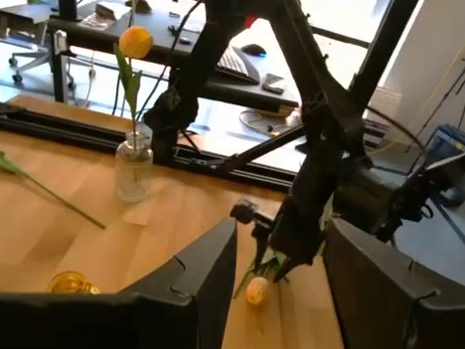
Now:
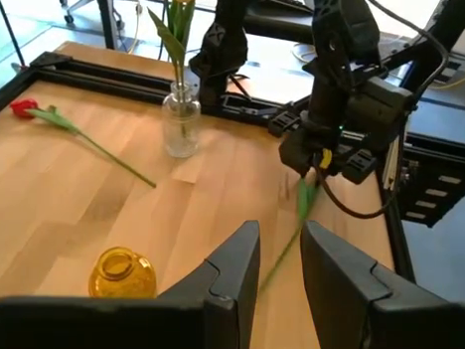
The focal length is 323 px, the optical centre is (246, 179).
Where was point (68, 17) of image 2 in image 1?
[16, 76]
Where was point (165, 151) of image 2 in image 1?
[116, 196]
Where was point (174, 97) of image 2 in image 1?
[128, 144]
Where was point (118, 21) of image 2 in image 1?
[70, 83]
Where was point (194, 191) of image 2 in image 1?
[144, 233]
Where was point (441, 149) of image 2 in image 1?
hidden
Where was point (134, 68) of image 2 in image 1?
[89, 121]
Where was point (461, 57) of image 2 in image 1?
[384, 127]
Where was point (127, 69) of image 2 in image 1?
[82, 121]
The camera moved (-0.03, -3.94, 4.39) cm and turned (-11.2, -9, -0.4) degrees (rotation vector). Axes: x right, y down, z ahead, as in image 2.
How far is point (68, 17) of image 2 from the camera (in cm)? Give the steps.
In image 1: (16, 76)
Lens distortion: small
Corrected for the turn = (16, 76) rotated by (11.2, 9, 0.4) degrees = (71, 13)
Parallax in y = 13 - 17 = -4 px, too small to triangulate
Estimated depth ~ 258.8 cm
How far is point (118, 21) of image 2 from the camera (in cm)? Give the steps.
In image 1: (70, 83)
Lens distortion: small
Corrected for the turn = (70, 83) rotated by (11.2, 9, 0.4) degrees = (121, 18)
Parallax in x = 121 - 118 = 3 px, too small to triangulate
Estimated depth ~ 251.8 cm
